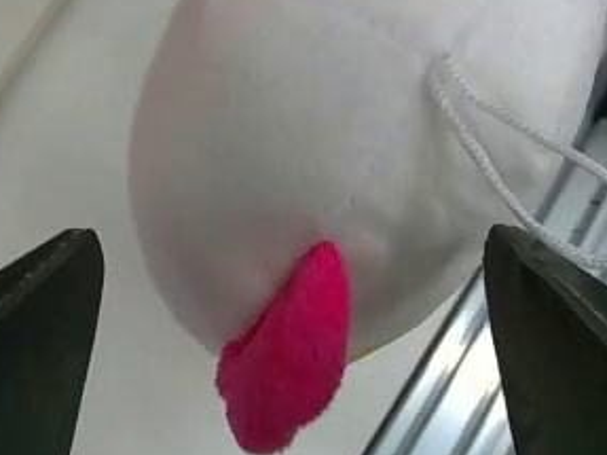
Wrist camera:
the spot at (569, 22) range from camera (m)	0.141
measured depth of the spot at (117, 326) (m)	0.507
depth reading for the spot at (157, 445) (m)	0.492
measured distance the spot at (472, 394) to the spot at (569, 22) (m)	0.426
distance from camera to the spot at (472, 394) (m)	0.539
